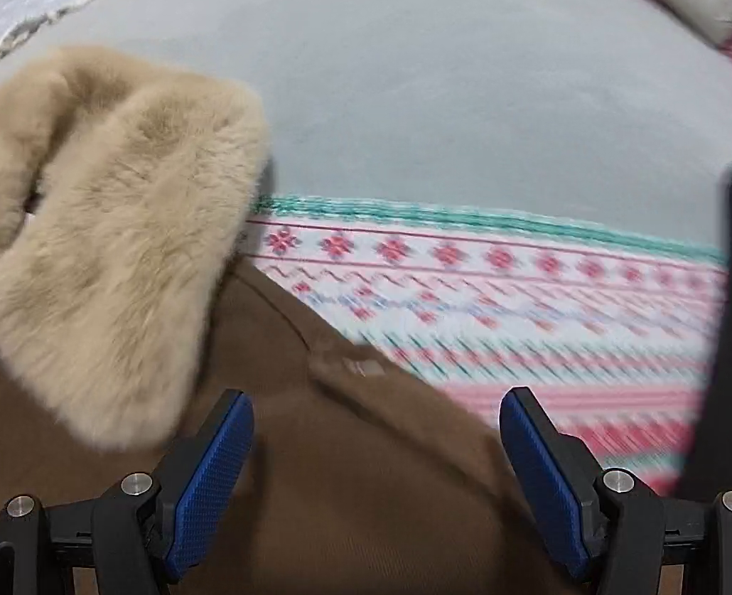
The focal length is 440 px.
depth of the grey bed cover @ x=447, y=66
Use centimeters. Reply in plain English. Looking through the camera, the grey bed cover @ x=447, y=66 is about 31.0 cm away.
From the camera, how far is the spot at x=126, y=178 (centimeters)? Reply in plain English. From the lens, the spot at x=126, y=178 is about 16.3 cm away.
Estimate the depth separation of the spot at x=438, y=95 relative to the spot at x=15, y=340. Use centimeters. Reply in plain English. The difference in camera distance, the spot at x=438, y=95 minus the spot at x=15, y=340, is 15.1 cm.
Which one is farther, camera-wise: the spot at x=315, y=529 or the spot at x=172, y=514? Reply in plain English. Ranking the spot at x=315, y=529 and the spot at x=172, y=514 by depth, the farther comes out as the spot at x=315, y=529.
